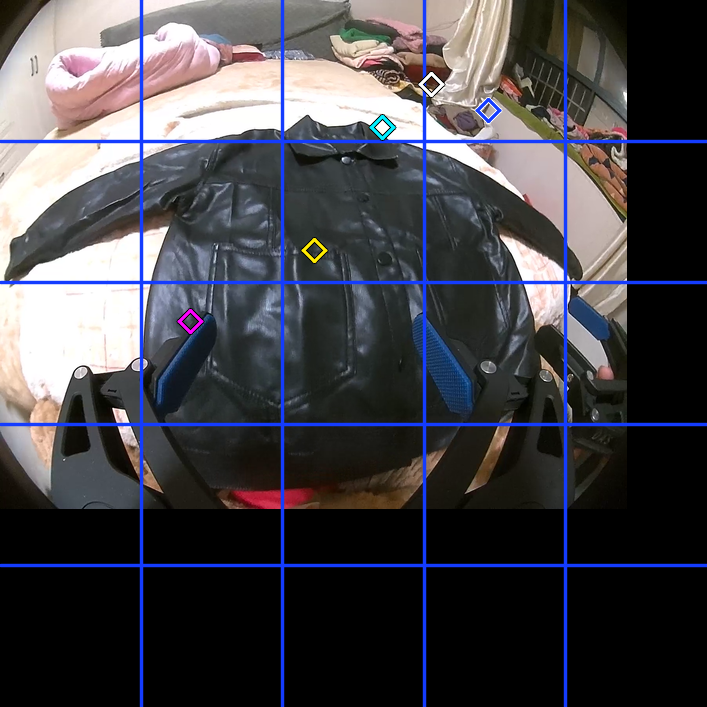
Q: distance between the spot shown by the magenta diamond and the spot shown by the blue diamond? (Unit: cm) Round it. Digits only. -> 218
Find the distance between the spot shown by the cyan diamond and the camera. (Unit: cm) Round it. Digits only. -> 54
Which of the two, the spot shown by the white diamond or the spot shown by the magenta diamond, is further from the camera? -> spot shown by the white diamond
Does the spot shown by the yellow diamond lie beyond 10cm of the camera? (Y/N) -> Y.
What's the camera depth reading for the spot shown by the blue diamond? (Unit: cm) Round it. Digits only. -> 128
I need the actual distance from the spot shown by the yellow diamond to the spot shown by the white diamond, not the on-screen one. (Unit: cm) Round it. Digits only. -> 194
